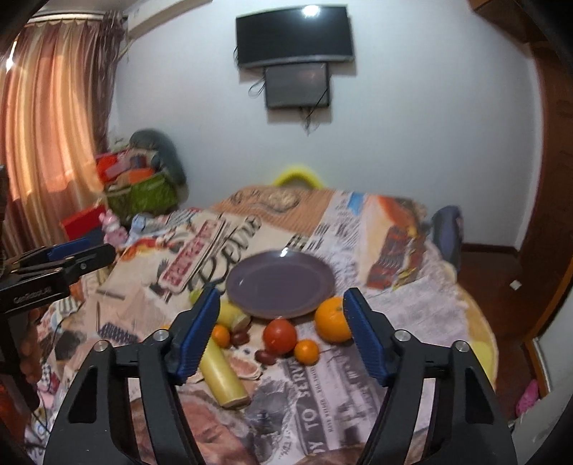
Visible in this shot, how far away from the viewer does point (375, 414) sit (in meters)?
0.173

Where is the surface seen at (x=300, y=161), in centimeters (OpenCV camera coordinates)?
(13.4, -49.5, 138.6)

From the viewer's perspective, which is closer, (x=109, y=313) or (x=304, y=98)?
(x=109, y=313)

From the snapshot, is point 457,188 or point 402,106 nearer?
point 402,106

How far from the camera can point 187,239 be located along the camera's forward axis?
1.705 ft

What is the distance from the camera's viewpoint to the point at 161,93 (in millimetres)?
1311

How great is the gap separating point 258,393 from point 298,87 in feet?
4.535

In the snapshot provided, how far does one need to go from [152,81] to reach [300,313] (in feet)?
6.617

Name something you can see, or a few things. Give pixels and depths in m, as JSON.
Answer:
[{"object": "purple plate", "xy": [279, 283], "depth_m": 0.395}, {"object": "tomato", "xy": [279, 336], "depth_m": 0.261}]

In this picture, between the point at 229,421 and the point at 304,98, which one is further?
the point at 304,98

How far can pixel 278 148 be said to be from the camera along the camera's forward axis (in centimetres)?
137.7

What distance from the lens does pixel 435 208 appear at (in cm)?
128.4

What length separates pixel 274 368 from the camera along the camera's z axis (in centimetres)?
24.9

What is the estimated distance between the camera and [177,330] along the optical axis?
77 millimetres

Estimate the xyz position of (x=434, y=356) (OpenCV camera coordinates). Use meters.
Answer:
(0.059, 0.046, 0.061)

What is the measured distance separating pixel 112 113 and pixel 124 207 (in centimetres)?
106.8

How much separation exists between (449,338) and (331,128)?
1.294 meters

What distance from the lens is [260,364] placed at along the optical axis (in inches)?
10.13
